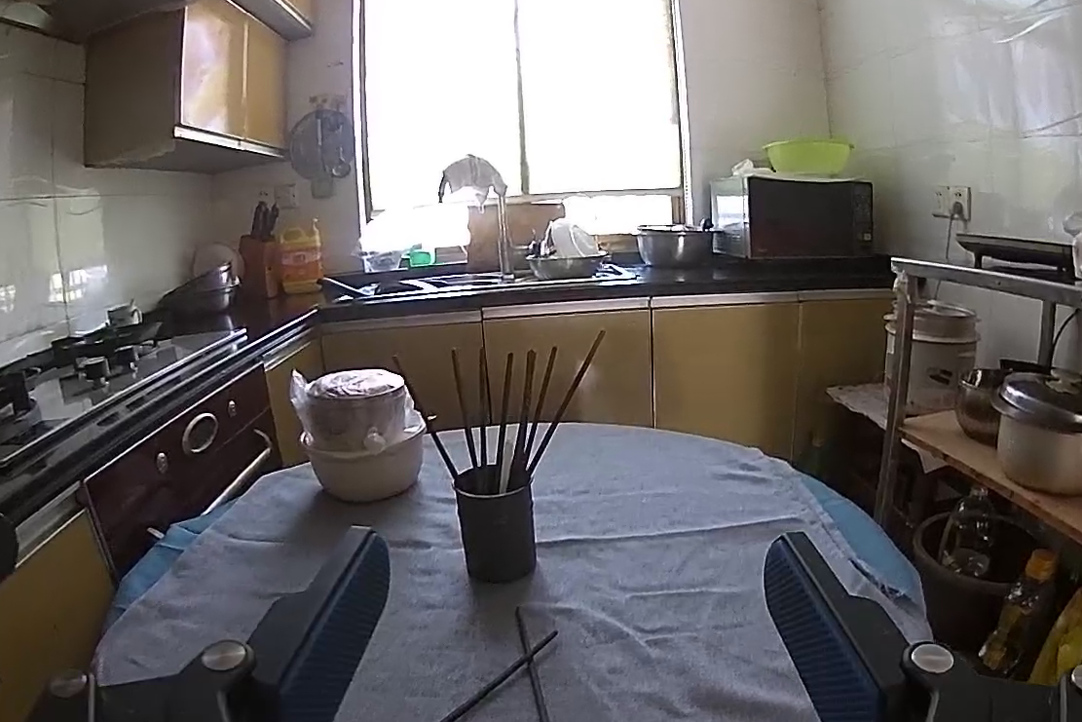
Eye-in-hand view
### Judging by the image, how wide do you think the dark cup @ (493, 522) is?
It's about 7.4 cm across.

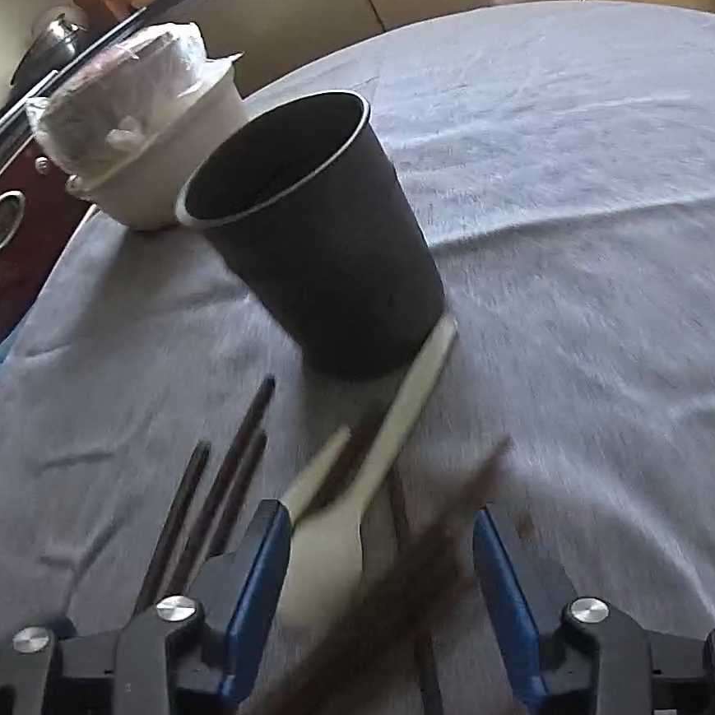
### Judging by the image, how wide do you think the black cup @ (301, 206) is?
It's about 6.9 cm across.

